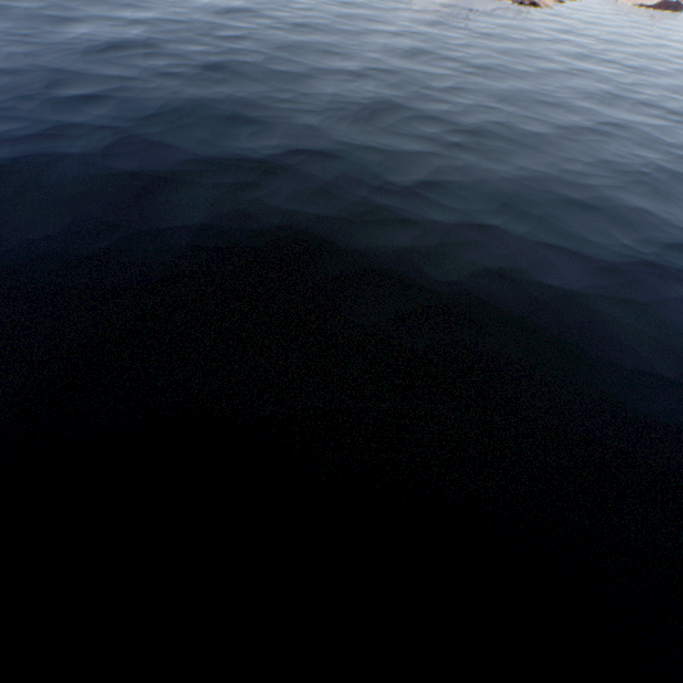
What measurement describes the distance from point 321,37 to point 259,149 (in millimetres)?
28698

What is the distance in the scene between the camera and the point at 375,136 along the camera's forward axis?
26.1m

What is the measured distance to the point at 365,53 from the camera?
4058 cm

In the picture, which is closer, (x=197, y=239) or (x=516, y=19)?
(x=197, y=239)

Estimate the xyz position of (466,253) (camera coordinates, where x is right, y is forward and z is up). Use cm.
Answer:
(544, 1809, 382)

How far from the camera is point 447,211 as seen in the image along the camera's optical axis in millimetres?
20597

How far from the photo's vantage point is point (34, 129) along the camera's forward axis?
20.3m

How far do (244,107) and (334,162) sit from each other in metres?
8.55

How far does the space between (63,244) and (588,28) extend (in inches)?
3893

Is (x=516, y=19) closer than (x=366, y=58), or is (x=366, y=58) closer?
(x=366, y=58)

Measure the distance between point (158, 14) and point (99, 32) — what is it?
9.42 metres

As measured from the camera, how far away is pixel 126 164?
1923cm

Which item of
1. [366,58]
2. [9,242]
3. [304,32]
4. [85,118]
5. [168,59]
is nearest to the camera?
[9,242]

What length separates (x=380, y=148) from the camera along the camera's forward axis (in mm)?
24871

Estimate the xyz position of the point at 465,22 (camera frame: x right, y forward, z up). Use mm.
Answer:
(18165, 62147, 46875)

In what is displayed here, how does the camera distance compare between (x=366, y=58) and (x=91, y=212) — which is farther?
(x=366, y=58)

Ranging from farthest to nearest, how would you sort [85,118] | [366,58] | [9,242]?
[366,58], [85,118], [9,242]

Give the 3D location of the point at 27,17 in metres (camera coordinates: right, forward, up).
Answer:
(-24.84, 33.05, 25.59)

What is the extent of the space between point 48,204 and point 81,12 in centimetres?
3266

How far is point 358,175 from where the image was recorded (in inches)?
863

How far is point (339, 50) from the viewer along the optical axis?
131ft

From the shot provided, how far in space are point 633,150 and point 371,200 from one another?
24.4 m

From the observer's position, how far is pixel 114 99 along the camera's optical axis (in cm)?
2428
